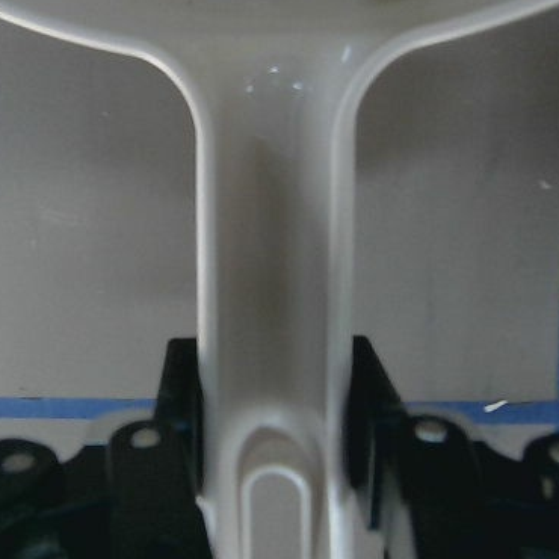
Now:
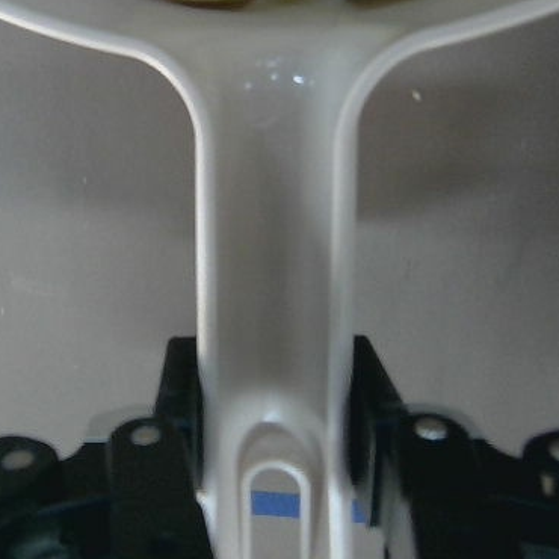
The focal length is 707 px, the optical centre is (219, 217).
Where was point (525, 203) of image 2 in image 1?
[495, 108]
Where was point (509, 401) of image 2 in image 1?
[496, 294]
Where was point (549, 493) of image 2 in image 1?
on the gripper
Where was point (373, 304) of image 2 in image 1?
[367, 212]
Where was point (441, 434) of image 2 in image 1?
on the gripper
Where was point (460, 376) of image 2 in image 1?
[449, 275]
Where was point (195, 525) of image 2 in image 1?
on the gripper
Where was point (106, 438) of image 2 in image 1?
on the gripper
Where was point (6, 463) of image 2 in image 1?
on the gripper
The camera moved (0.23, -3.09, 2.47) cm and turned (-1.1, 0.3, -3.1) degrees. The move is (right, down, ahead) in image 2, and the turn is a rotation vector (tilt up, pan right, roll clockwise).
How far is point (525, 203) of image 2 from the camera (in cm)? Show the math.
Same point in image 1: (495, 108)
Lens distortion: small
Corrected for the turn = (495, 108) rotated by (1.1, -0.3, 3.1) degrees = (497, 109)
Parallax in y = 109 - 203 = -94 px
Pixels from centre = 109 - 217 = -108 px
Depth = (focal length * move down - pixels from centre * move ahead) / parallax = (707 * (-3.09) - (-108) * 2.47) / (-94) = (-2184.63 - (-266.76)) / (-94) = -1917.87 / (-94) = 20.4 cm
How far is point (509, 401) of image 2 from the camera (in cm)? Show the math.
Same point in image 1: (496, 294)
Lens distortion: small
Corrected for the turn = (496, 294) rotated by (1.1, -0.3, 3.1) degrees = (487, 295)
Parallax in y = 295 - 401 = -106 px
Pixels from centre = 295 - 217 = 78 px
Depth = (focal length * move down - pixels from centre * move ahead) / parallax = (707 * (-3.09) - 78 * 2.47) / (-106) = (-2184.63 - 192.66) / (-106) = -2377.29 / (-106) = 22.4 cm
